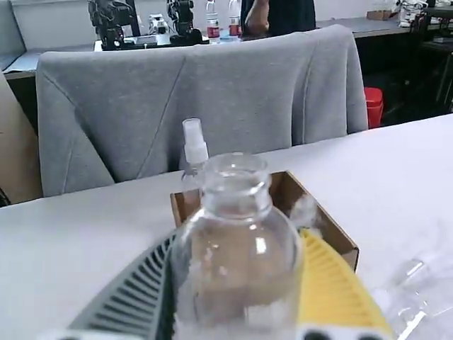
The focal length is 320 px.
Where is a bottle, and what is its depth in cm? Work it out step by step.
Pixel: (236, 254)
Endpoints: (172, 246), (301, 246)
Apparent size = 301 - 172 = 129 px
True size ≈ 4.1 cm
Distance = focal length · true size / apparent size = 320 · 4.1 / 129 = 10.2 cm
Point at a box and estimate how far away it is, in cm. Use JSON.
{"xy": [287, 189], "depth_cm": 40.1}
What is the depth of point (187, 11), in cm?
135.2
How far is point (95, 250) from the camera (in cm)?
39.0
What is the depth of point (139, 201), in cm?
47.1
